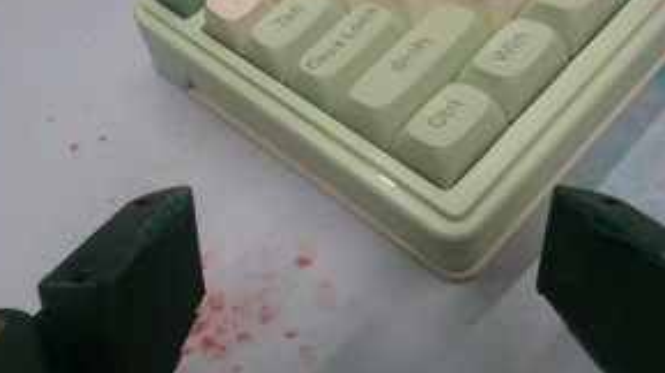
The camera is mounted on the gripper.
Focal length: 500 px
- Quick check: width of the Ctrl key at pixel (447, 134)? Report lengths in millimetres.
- About 22 millimetres.
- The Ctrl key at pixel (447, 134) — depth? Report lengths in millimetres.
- I'd estimate 109 millimetres.
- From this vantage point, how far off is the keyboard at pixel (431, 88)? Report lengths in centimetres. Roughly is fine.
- Its depth is about 12 centimetres.
